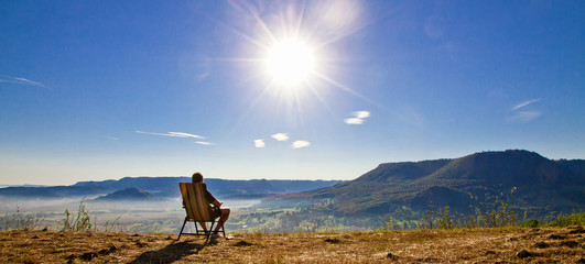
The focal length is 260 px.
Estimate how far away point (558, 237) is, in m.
4.766
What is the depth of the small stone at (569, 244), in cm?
419.1
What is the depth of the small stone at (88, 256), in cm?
475.8
